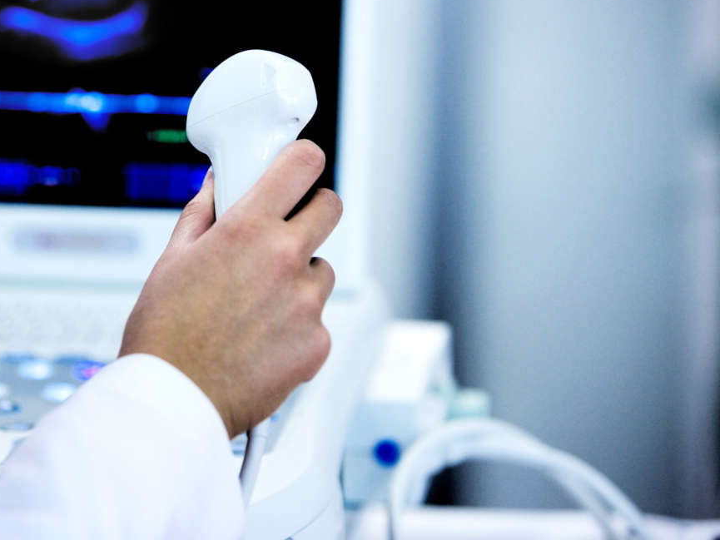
What's the camera depth reading for the ultrasound probe? Roughly is fine. Spell it out.

Twenty-six inches

